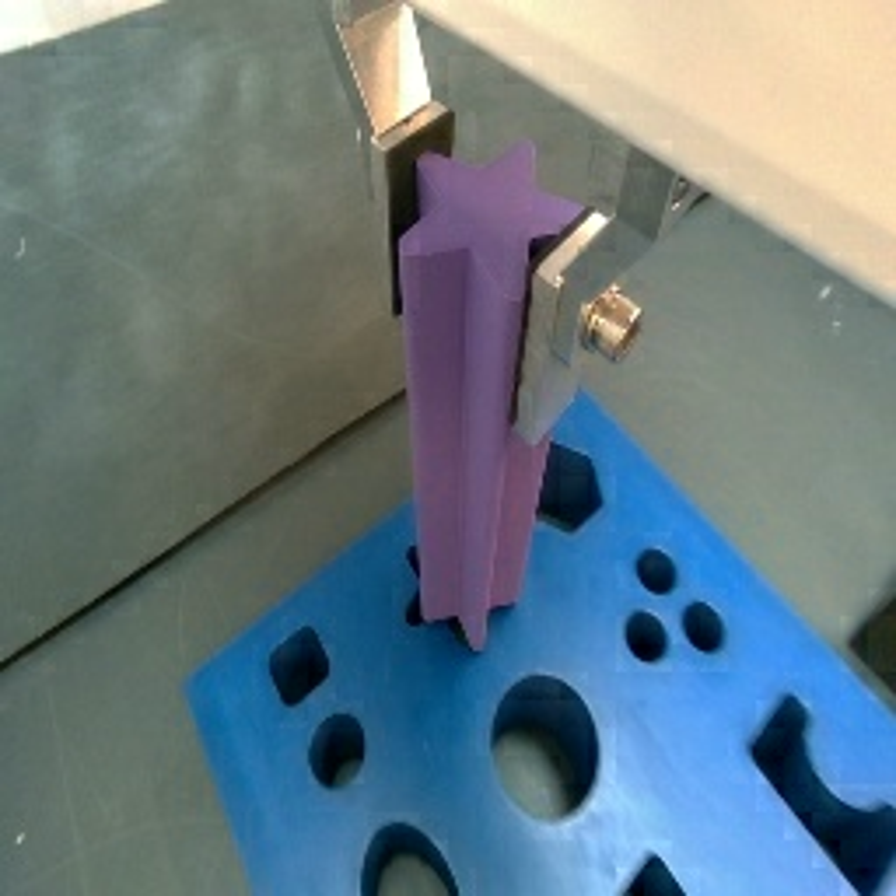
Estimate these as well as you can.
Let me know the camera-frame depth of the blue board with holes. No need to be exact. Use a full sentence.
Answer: Seen from the camera, the blue board with holes lies at a depth of 8 inches.
